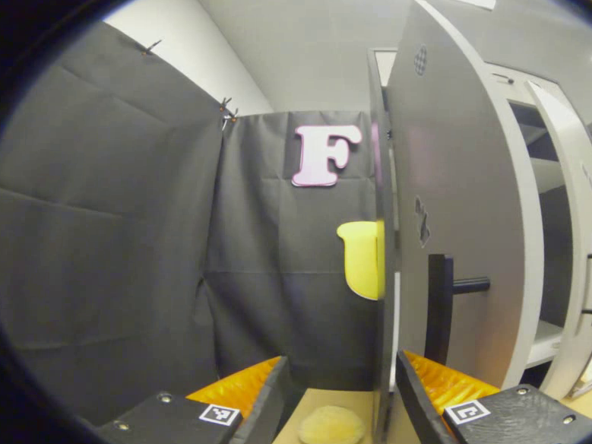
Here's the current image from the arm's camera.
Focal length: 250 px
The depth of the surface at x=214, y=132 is 109.9 cm.
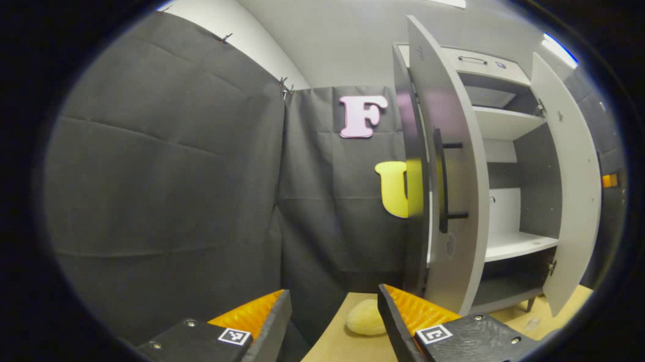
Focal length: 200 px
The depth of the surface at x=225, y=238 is 67.9 cm.
